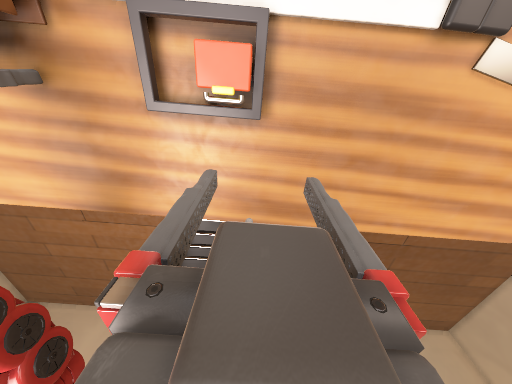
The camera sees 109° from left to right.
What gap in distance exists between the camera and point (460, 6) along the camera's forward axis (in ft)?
0.668

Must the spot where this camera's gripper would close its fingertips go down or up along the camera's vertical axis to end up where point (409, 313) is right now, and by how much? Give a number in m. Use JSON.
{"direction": "down", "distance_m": 0.052}

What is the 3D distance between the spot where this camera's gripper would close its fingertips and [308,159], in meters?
0.174

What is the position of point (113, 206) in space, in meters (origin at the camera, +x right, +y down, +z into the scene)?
(-0.291, 0.030, 0.372)

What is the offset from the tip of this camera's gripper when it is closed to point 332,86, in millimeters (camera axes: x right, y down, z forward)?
(105, -142, 92)

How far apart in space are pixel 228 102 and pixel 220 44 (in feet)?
0.202

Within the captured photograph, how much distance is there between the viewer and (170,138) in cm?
30.2

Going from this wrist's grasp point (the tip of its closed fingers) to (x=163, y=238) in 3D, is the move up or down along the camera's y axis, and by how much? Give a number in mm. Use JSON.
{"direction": "down", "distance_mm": 31}

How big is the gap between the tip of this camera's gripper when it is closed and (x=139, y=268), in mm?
118

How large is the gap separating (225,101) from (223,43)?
0.061 m

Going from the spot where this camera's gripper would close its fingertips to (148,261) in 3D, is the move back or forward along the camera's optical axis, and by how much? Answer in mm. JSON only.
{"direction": "back", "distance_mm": 97}

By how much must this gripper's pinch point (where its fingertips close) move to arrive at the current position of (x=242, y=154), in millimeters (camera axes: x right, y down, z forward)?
(-28, -55, 144)

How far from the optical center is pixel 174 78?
261 millimetres

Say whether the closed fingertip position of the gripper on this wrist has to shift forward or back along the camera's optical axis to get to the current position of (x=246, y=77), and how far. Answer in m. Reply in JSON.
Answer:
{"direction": "forward", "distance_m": 0.061}

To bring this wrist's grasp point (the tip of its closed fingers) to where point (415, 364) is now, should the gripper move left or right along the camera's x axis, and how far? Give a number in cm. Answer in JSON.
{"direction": "right", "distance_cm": 3.2}

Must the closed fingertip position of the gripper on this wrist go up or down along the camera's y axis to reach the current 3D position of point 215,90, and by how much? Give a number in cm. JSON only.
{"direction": "up", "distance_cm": 12.2}

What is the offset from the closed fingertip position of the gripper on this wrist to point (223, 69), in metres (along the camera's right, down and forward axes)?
(-0.045, -0.143, 0.058)

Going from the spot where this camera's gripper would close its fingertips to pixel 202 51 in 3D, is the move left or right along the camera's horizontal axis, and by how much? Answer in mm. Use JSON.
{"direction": "left", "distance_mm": 69}

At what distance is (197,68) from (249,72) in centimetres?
6.5

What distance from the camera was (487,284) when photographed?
1.578m
